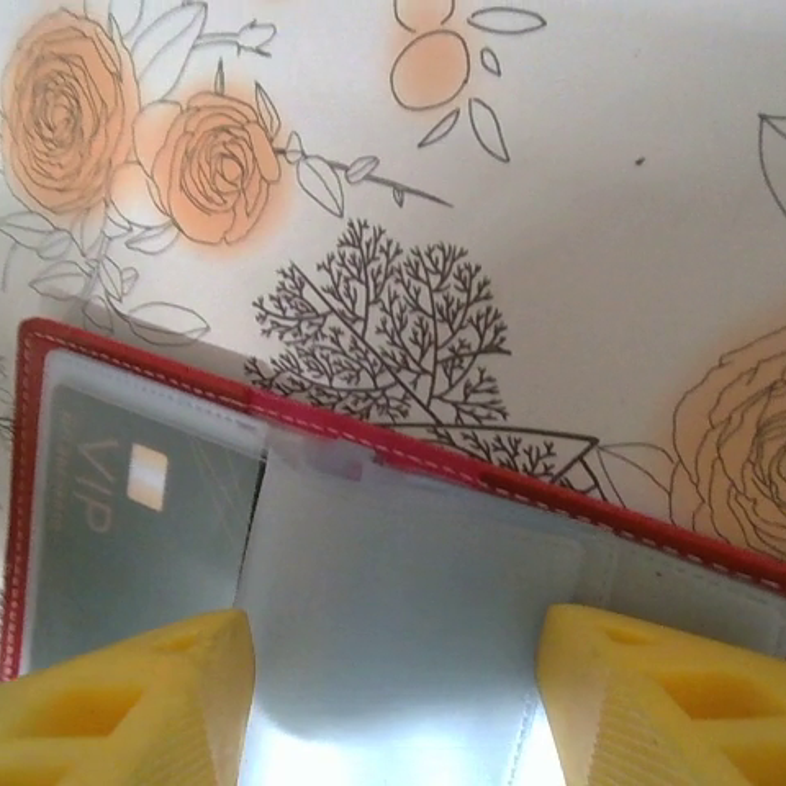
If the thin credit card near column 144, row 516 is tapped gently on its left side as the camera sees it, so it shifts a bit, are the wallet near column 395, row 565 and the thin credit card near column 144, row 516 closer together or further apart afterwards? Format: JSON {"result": "closer together"}
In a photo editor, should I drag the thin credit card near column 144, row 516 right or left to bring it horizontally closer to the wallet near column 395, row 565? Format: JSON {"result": "right"}
